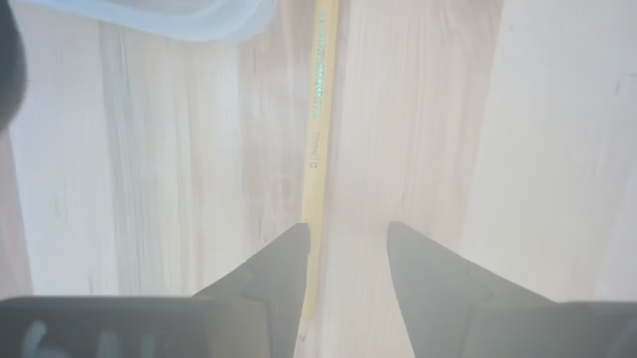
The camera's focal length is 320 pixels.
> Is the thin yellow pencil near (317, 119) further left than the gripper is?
Yes
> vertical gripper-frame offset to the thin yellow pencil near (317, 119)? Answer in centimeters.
up: 4.0
